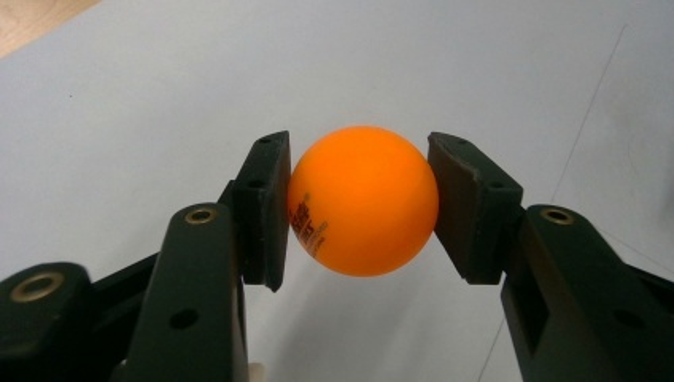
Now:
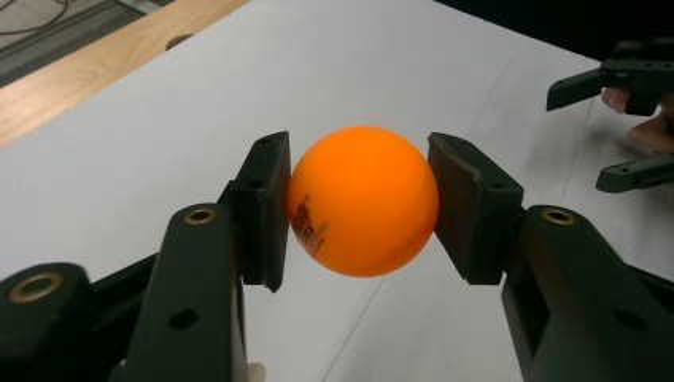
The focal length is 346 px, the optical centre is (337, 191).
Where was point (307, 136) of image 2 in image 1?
hidden
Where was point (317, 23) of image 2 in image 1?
out of view
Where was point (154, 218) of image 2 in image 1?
hidden
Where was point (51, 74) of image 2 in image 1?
out of view
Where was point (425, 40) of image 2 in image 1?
out of view
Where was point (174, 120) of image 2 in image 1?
[109, 120]
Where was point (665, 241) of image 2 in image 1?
out of view
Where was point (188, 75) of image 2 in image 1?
[137, 40]
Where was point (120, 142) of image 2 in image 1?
[13, 161]
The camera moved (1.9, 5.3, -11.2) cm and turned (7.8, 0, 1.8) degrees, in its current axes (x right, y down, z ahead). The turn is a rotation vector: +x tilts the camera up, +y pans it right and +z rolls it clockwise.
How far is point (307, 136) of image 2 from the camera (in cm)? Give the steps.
In image 1: hidden, so can't triangulate
Depth: about 30.0 cm
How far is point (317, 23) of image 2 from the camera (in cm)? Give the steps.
In image 1: out of view, so can't triangulate
Depth: about 40.3 cm
